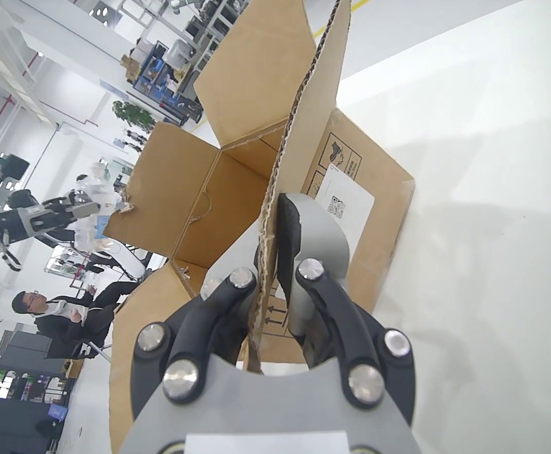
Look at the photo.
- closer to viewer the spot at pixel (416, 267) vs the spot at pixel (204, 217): the spot at pixel (416, 267)
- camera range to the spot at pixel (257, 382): 62 mm
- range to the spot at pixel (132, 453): 53 mm
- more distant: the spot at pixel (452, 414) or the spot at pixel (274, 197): the spot at pixel (452, 414)
